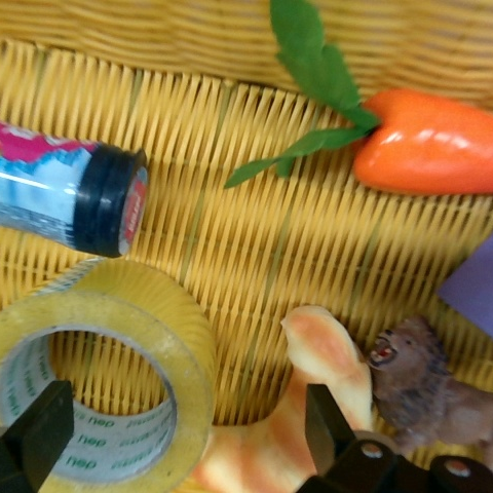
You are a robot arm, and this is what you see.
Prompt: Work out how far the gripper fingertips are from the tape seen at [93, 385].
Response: 9.2 cm.

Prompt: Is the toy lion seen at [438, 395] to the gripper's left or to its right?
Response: Right.

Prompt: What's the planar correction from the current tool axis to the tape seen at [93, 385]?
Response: Left by 6.1 cm; down by 2.7 cm.

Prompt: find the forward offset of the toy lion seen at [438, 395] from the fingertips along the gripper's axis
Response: 1.8 cm.

